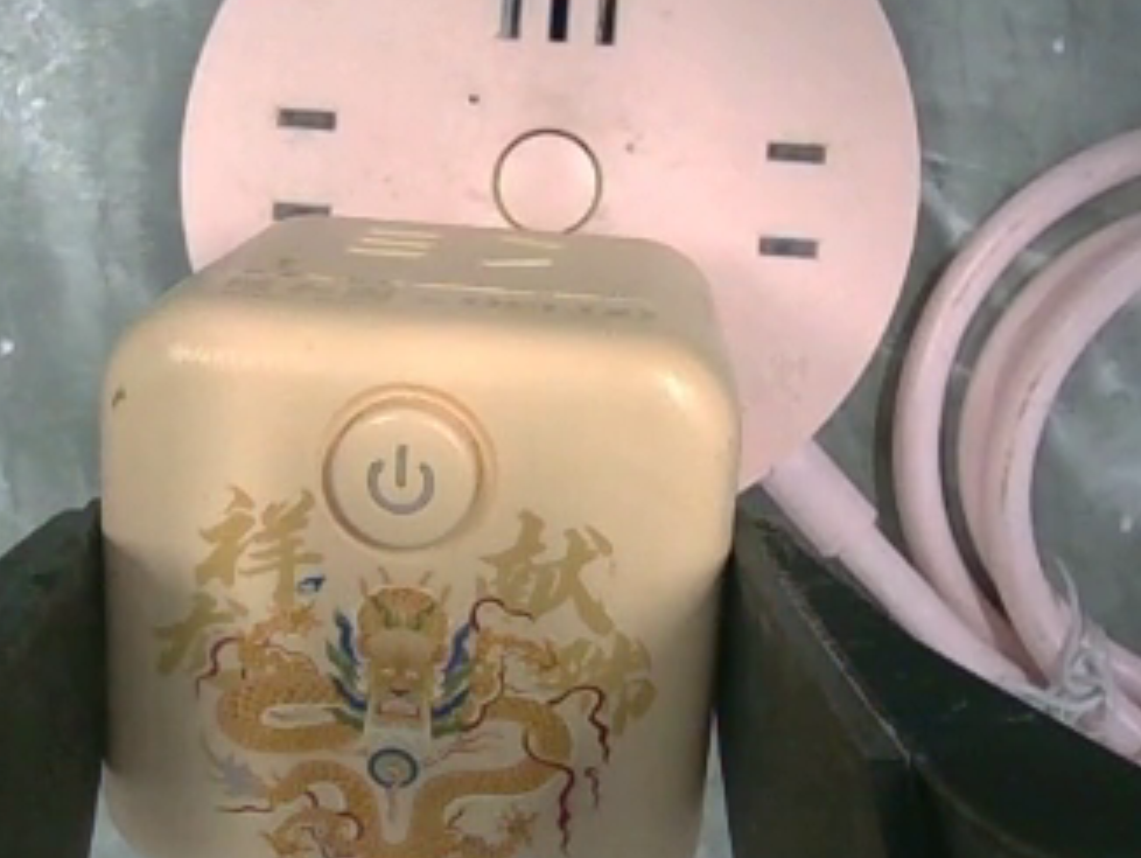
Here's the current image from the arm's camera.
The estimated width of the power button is 13 millimetres.
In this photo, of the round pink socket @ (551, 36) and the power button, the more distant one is the round pink socket.
